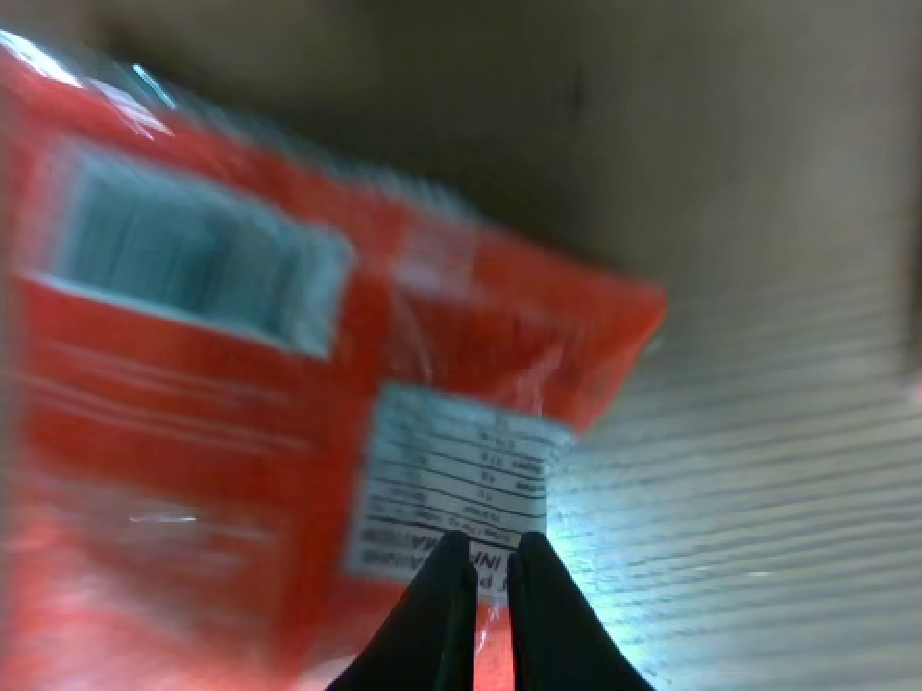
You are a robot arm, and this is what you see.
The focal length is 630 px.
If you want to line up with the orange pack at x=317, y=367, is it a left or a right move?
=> Left
